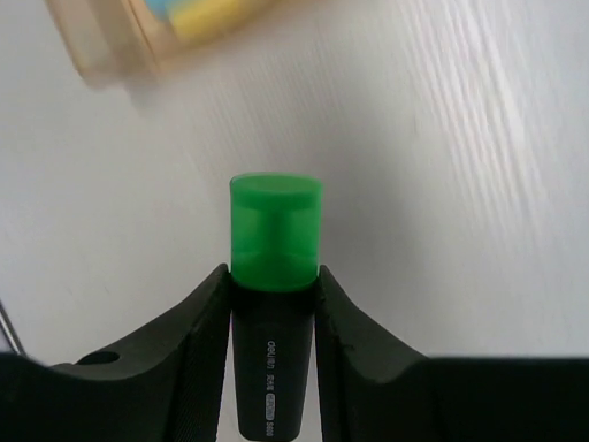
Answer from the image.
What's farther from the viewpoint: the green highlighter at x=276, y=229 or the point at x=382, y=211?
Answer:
The point at x=382, y=211.
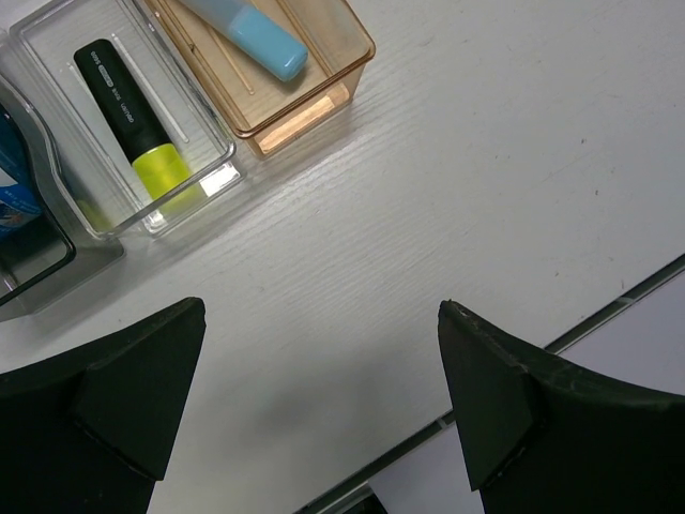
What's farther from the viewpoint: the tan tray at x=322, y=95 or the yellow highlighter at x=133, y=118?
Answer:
The yellow highlighter.
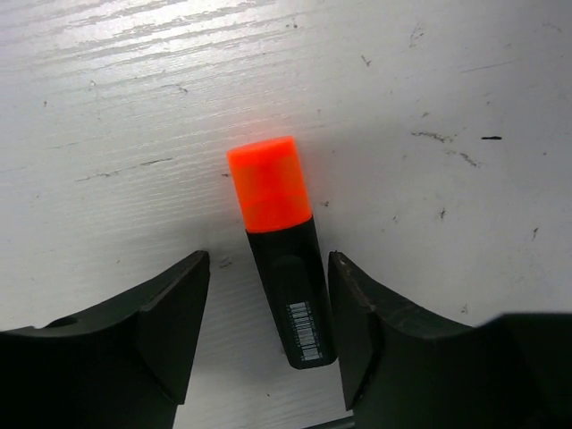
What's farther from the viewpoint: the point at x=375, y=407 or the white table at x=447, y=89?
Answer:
The white table at x=447, y=89.
